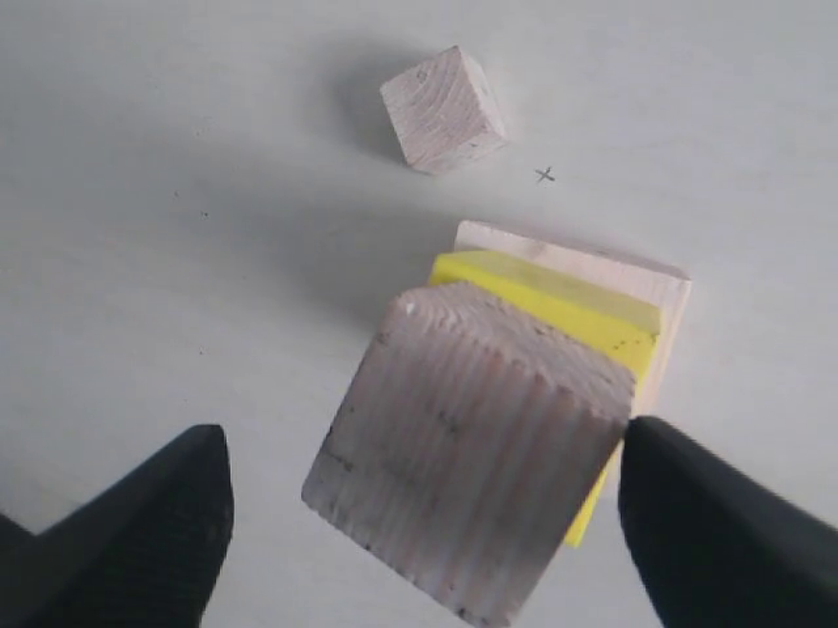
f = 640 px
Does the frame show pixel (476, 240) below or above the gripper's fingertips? In the frame, pixel (476, 240) is above the gripper's fingertips.
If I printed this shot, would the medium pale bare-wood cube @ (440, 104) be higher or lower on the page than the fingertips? The medium pale bare-wood cube @ (440, 104) is higher in the shot.
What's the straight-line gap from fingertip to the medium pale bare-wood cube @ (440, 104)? Around 191 mm to the medium pale bare-wood cube @ (440, 104).
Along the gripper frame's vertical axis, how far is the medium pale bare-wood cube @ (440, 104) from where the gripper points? For the arm to point straight at the medium pale bare-wood cube @ (440, 104), its up/down shift in the gripper frame is 51 mm up.
